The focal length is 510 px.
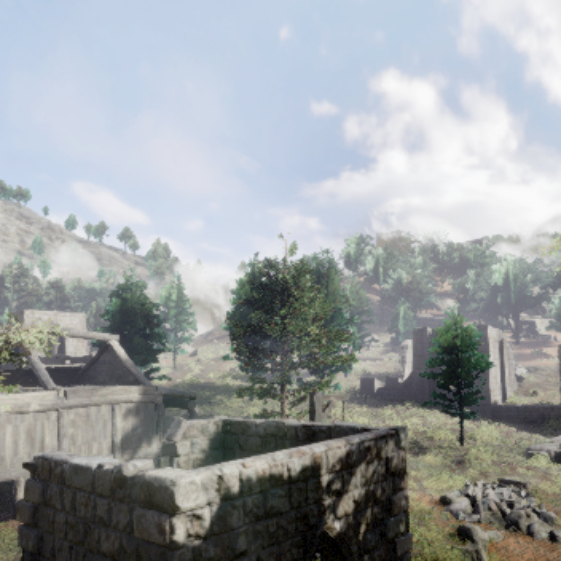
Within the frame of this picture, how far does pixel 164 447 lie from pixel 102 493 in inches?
229

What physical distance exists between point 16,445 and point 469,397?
21.1 metres

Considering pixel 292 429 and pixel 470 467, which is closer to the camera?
pixel 292 429

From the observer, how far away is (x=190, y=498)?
6493mm

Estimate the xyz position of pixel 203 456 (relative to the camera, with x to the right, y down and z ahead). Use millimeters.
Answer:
(-2035, 4754, 13472)

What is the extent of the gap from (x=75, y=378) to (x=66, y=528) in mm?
24165

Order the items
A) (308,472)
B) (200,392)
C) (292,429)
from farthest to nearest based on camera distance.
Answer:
(200,392) → (292,429) → (308,472)

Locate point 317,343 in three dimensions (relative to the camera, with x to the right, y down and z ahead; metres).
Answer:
(1.97, 3.34, 25.90)

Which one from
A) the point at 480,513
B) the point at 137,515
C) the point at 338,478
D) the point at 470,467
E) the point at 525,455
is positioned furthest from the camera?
the point at 525,455

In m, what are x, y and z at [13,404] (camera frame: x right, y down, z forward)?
(-10.52, 5.02, 20.84)

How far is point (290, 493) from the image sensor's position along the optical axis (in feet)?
25.8

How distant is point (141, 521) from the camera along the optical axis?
663cm

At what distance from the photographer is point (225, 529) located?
6.86 m

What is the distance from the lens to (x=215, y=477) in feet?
22.5

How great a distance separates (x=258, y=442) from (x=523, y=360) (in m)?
52.8

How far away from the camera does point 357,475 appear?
30.2 ft

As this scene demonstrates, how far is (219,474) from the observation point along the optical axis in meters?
6.93

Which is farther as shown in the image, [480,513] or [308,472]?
[480,513]

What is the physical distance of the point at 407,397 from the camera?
1572 inches

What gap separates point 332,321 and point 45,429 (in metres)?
18.3

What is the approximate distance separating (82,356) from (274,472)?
47.6 meters

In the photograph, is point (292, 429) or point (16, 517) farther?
point (292, 429)

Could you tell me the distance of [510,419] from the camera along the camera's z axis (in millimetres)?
34741
